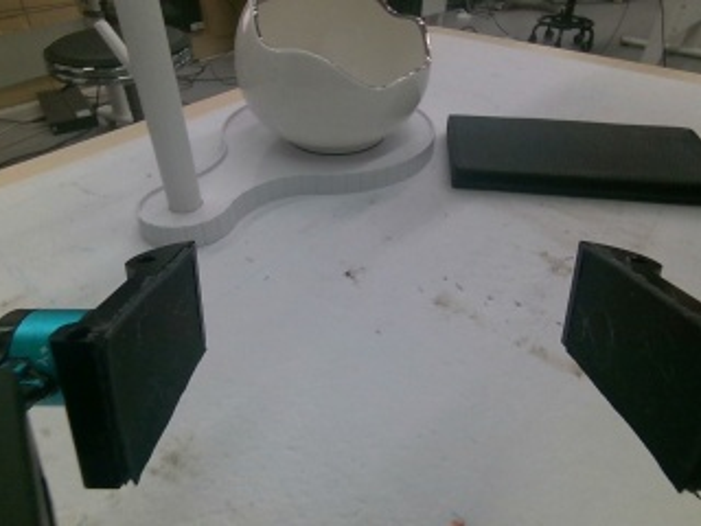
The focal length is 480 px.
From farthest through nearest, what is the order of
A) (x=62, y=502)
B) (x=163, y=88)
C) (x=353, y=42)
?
(x=353, y=42), (x=163, y=88), (x=62, y=502)

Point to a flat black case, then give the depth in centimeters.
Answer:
(581, 161), 32.8 centimeters

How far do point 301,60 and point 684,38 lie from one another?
2.916 m

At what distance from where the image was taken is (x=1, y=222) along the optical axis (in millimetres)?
296

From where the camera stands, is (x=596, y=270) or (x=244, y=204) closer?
(x=596, y=270)

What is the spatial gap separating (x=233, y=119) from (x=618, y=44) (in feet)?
9.506

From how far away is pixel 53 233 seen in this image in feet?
0.946

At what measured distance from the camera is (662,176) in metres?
0.313

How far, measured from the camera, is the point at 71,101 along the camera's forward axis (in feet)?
6.763

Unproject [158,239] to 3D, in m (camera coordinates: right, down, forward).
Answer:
(-0.112, -0.013, 0.275)

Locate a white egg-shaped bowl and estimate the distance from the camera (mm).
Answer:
[331, 90], 285 mm

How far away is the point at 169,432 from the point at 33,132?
2180mm

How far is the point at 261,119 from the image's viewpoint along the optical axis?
0.324 m

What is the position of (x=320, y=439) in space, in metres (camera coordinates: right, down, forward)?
(-0.011, 0.068, 0.184)

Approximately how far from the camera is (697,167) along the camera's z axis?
1.056 ft

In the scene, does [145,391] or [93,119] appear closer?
[145,391]

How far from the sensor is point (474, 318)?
23.6cm

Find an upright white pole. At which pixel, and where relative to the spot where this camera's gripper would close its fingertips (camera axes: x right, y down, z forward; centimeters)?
(154, 112), offset (-11.1, -8.7, 13.4)

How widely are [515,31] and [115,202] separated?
309.2cm

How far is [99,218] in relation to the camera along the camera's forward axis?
30.2cm
